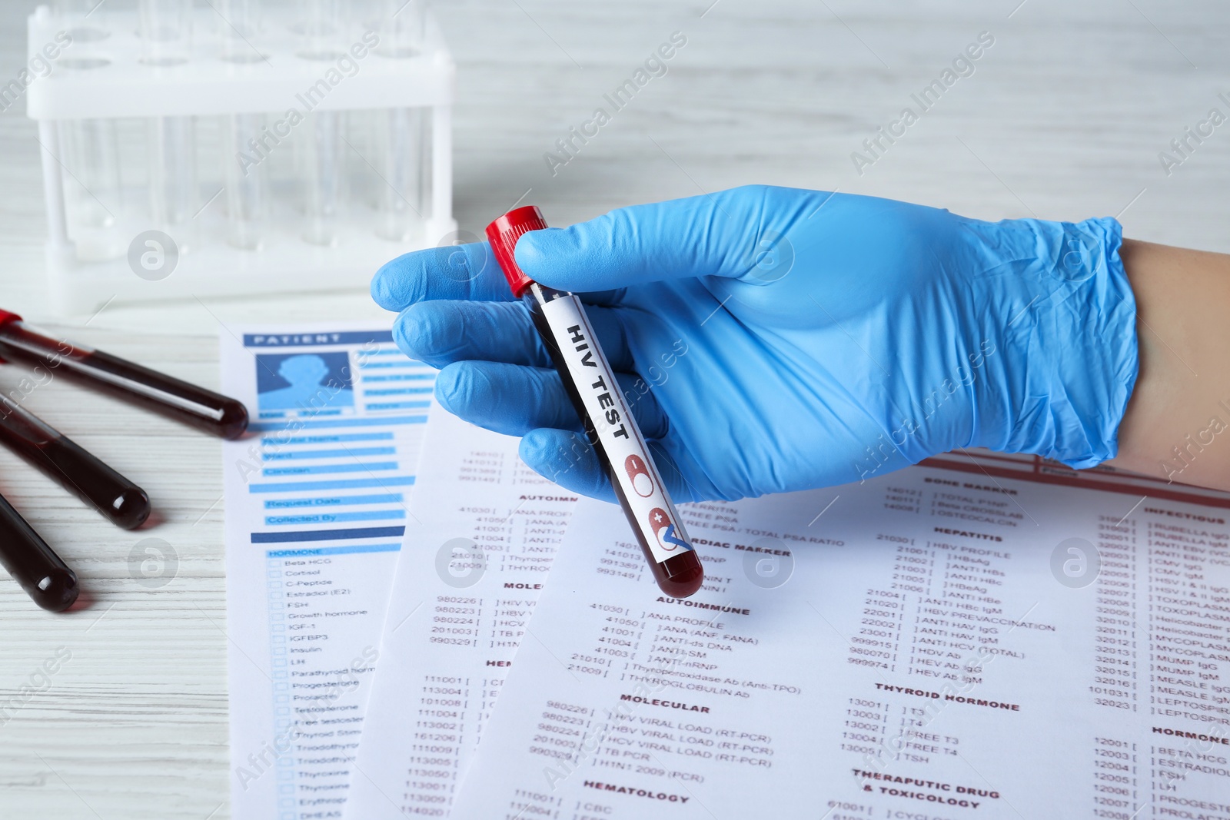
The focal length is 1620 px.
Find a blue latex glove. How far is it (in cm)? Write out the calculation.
Location: (790, 340)
Edges: (397, 333), (1135, 340)
Span in pixels = sqrt((1135 - 397)**2 + (340 - 333)**2) = 738 px
Real span ~ 18.7 cm
Depth = focal length * real span / span in pixels = 1620 * 18.7 / 738 = 41.0 cm
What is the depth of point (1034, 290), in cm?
41.4
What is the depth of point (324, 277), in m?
0.481
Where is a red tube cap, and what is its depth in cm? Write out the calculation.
Location: (508, 242)
Edges: (513, 294), (518, 208)
Span in pixels = sqrt((518 - 513)**2 + (294 - 208)**2) = 86 px
Real span ~ 2.1 cm
Depth = focal length * real span / span in pixels = 1620 * 2.1 / 86 = 39.6 cm
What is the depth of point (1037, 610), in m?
0.395
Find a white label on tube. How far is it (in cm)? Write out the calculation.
Location: (616, 429)
Edges: (557, 299), (673, 555)
Span in pixels = sqrt((673 - 557)**2 + (555 - 299)**2) = 281 px
Real span ~ 6.6 cm
Depth = focal length * real span / span in pixels = 1620 * 6.6 / 281 = 38.0 cm
